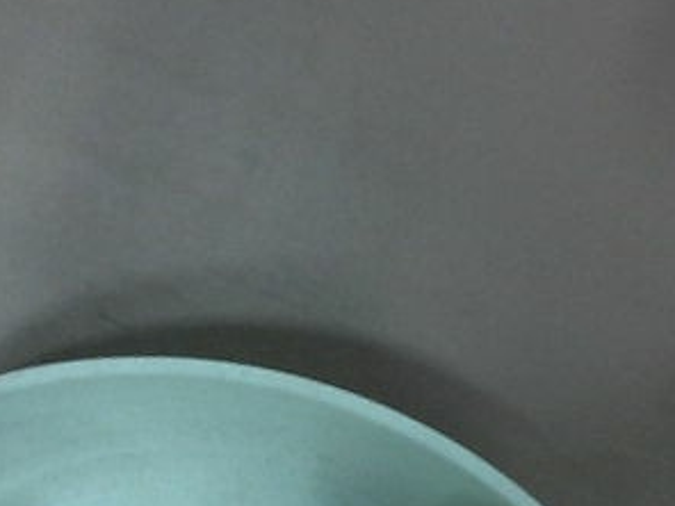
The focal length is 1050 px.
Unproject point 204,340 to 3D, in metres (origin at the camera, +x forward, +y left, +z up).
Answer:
(0.209, 0.026, -0.017)

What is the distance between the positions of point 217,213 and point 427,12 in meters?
0.05

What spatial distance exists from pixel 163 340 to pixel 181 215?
0.081 ft

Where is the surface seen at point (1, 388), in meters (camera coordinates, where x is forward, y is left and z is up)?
(0.187, 0.057, -0.023)

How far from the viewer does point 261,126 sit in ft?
0.67

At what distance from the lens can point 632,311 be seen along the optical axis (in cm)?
19.8

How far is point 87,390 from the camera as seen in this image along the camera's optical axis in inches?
7.51

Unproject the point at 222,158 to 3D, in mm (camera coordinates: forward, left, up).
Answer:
(206, 21, 18)

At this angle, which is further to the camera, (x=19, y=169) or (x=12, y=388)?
(x=19, y=169)

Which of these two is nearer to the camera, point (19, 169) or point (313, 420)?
point (313, 420)

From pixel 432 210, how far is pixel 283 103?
3.4 centimetres

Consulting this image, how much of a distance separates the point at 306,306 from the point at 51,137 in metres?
0.06

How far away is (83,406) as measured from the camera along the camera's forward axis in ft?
0.65

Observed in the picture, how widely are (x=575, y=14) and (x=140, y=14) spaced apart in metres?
0.08

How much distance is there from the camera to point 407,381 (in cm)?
20.5

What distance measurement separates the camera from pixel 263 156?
0.20 metres

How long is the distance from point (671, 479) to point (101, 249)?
120 mm

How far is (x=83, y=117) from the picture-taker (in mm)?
209

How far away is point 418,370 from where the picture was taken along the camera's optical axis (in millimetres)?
205

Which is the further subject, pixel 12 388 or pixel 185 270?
pixel 185 270

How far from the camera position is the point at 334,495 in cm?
20.4
